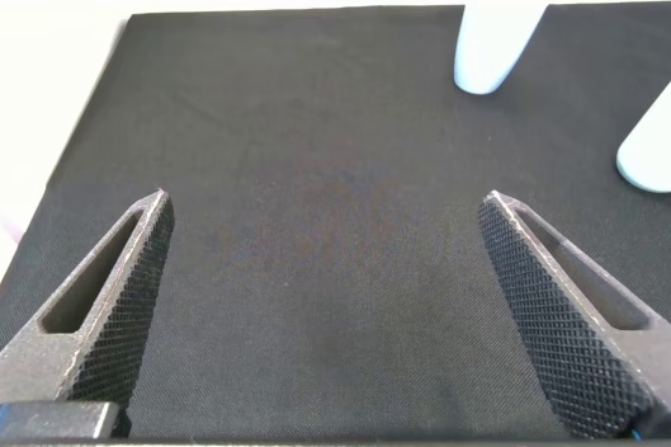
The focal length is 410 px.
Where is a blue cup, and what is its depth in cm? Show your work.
Location: (496, 46)
Edges: (460, 23), (521, 55)
Size in the image = √((521 − 460)² + (55 − 23)²) = 69 px
True size ≈ 7.2 cm
Depth = focal length × true size ÷ size in the image = 410 × 7.2 ÷ 69 = 42.8 cm
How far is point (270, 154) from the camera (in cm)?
44.2
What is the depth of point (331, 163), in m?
0.429
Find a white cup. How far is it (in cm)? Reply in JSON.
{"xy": [665, 133], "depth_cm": 34.5}
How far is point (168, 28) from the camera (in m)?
0.638
